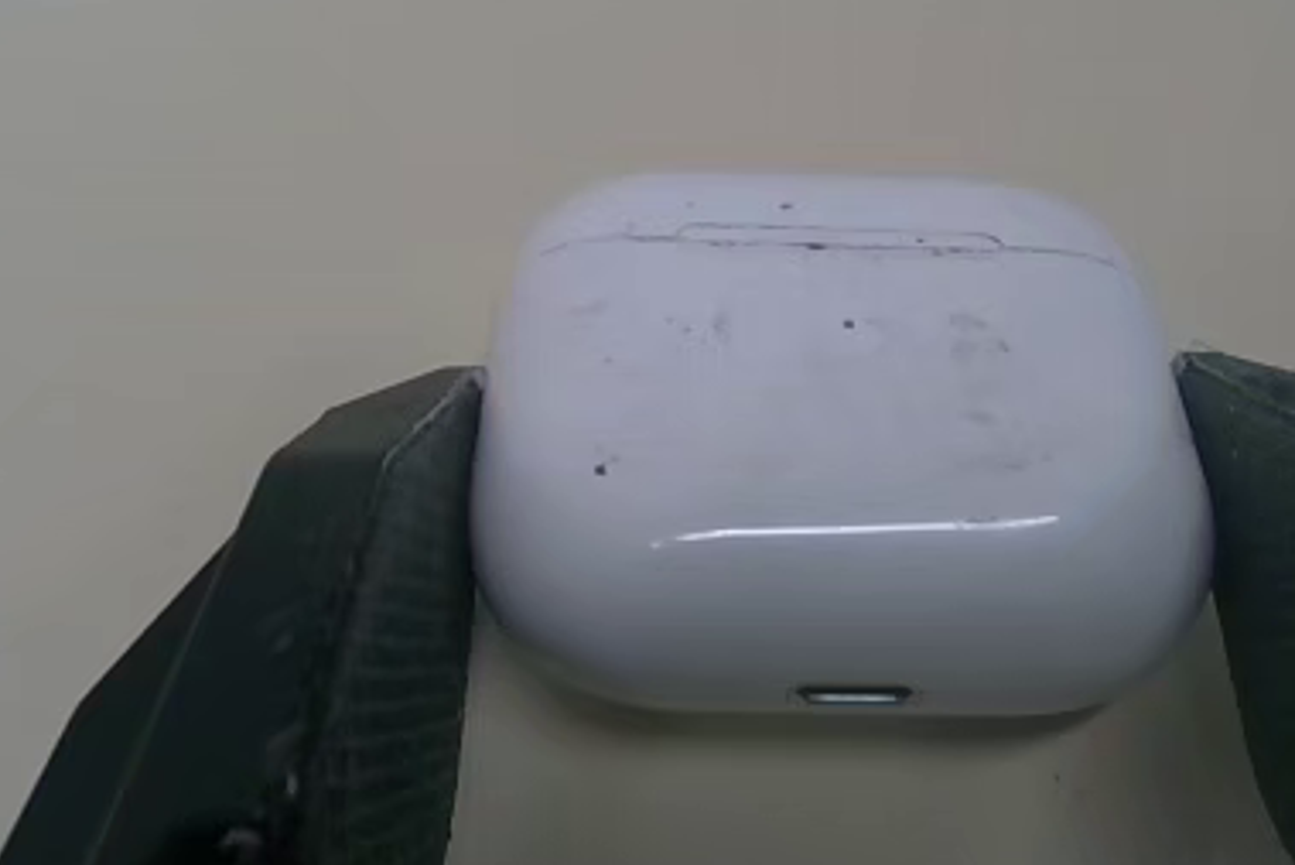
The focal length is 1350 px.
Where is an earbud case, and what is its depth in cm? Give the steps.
Location: (845, 449)
Opposite edges: (481, 437), (1198, 455)
Size in pixels = √((1198 - 481)² + (455 - 437)²) = 717 px
Real size ≈ 4.8 cm
Distance from the camera = focal length × real size / size in pixels = 1350 × 4.8 / 717 = 9.0 cm
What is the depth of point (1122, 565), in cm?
8.4
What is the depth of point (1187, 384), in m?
0.096
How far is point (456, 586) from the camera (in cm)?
8.7
